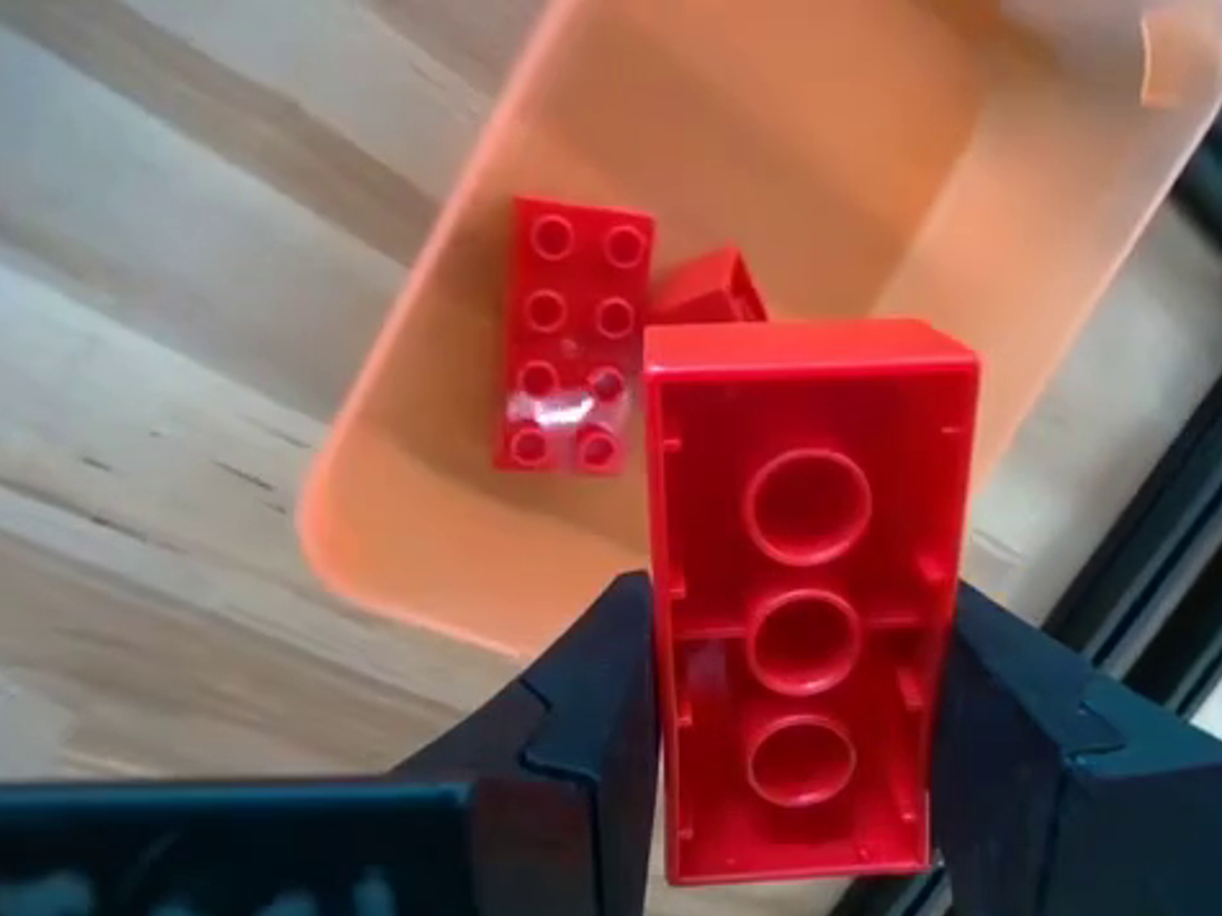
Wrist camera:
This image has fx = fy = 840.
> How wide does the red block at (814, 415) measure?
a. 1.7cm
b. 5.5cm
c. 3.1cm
c
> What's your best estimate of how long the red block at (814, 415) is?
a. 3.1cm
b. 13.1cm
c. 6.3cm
c
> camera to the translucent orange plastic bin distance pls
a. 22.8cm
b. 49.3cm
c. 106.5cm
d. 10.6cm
a
